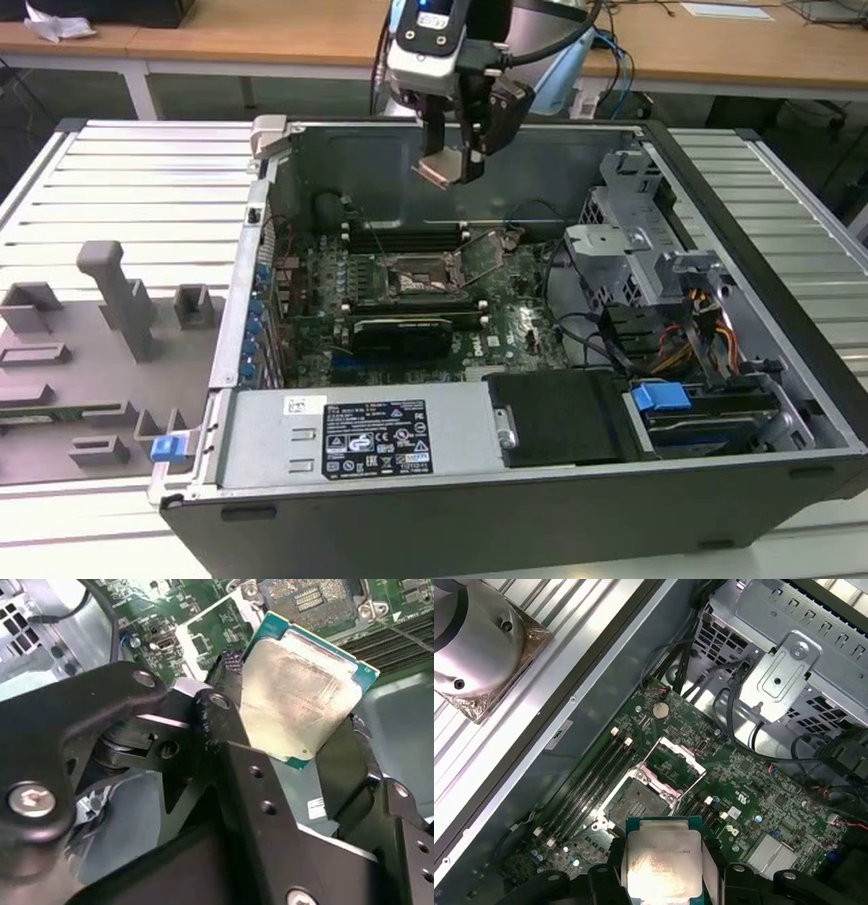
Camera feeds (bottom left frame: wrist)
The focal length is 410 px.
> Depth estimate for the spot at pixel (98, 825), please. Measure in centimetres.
I'd estimate 35.5 cm.
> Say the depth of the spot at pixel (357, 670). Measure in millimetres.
About 137 mm.
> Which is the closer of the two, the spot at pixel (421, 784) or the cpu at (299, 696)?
It looks like the cpu at (299, 696) is nearer.
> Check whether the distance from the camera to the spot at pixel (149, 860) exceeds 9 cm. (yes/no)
no
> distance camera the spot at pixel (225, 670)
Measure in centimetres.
It's about 13.3 cm away.
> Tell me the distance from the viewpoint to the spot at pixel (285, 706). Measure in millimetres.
Its depth is about 145 mm.
